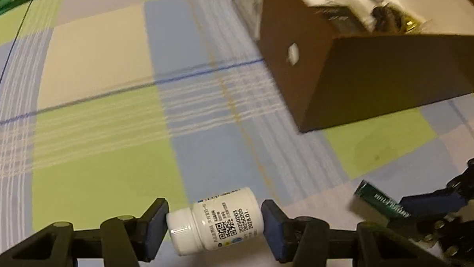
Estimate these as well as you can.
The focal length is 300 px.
> Please tell me the depth of the brown cardboard box at column 344, row 78 as seen from the camera. Tell me briefly.
Around 22.1 cm.
> Report the longest visible dimension of the small white pill bottle. Tell me briefly.
That's around 4.5 cm.
> What would you say the width of the small white pill bottle is? Tell me briefly.
2.5 cm or so.
